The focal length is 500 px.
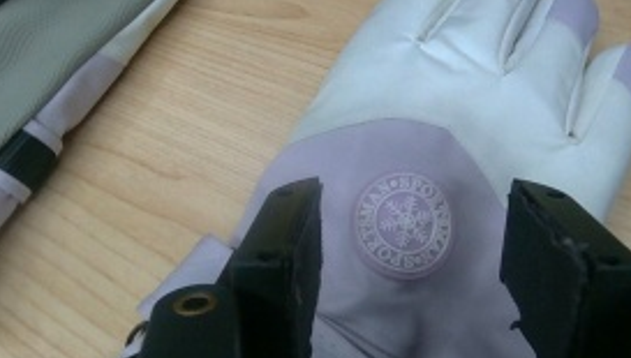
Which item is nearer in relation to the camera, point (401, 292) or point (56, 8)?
point (401, 292)

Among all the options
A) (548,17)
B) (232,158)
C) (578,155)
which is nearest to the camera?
(578,155)

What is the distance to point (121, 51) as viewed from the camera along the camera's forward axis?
8.36 inches

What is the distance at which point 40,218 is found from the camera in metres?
0.20

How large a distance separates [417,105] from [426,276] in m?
0.06

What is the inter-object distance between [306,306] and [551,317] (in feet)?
0.13

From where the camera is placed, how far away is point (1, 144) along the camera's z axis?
18.2 cm

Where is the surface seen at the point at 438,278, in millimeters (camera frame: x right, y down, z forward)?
(31, 25, 123)

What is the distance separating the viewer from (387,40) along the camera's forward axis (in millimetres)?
171

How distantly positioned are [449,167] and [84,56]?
14.6 cm

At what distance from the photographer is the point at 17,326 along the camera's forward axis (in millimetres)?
177

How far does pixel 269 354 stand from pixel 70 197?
15.4cm

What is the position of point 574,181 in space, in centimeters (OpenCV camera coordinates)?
(7.5, 0.1, 13.9)

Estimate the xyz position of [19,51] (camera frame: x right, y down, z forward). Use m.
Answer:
(-0.109, -0.047, 0.199)

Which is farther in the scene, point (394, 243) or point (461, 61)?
point (461, 61)

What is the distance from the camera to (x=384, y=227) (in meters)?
0.13

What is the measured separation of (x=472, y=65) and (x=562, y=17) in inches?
1.75

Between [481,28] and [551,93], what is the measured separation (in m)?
0.03

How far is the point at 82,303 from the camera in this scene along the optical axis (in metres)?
0.18

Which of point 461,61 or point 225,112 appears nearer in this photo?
point 461,61

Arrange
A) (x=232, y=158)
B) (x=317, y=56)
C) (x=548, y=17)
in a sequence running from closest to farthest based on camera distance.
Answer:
(x=548, y=17) → (x=232, y=158) → (x=317, y=56)

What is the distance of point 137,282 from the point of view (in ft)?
0.59

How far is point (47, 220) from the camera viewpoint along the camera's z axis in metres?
0.20
